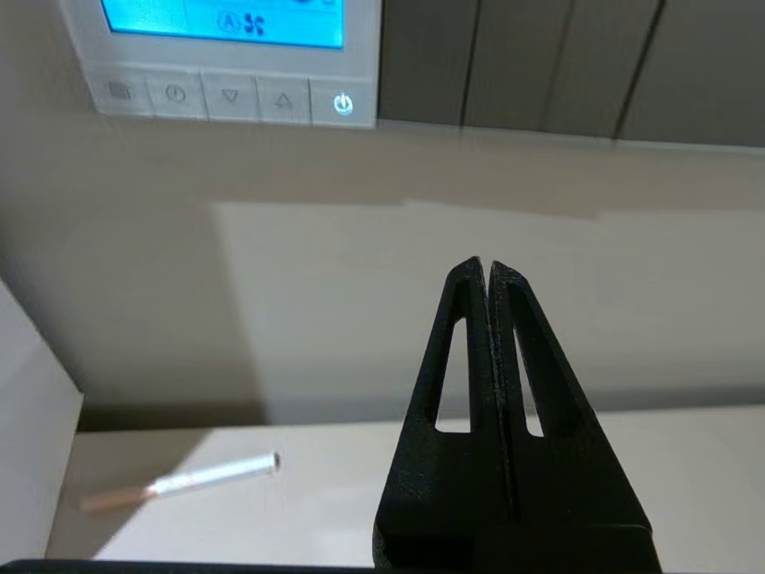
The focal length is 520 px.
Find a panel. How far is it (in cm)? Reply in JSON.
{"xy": [362, 47], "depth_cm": 15.5}
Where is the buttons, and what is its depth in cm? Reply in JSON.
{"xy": [227, 98], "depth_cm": 16.0}
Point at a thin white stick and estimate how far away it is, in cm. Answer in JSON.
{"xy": [189, 481], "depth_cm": 24.9}
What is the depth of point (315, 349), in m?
0.277
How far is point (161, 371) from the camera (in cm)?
27.5
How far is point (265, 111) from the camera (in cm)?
16.4
